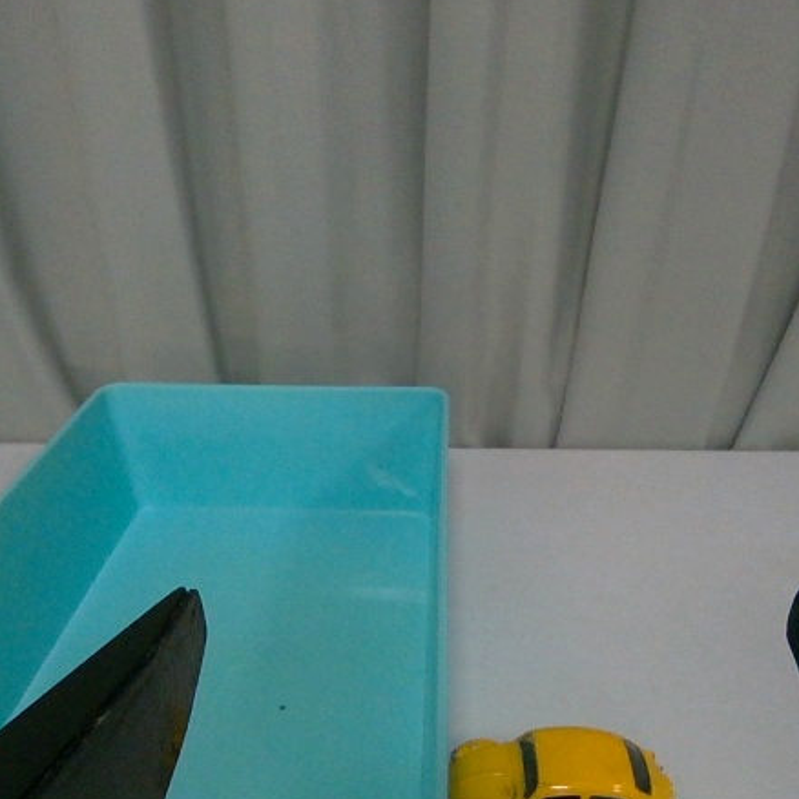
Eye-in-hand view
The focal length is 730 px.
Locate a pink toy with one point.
No pink toy in this image
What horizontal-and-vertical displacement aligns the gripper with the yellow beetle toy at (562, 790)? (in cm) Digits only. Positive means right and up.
+5, -22
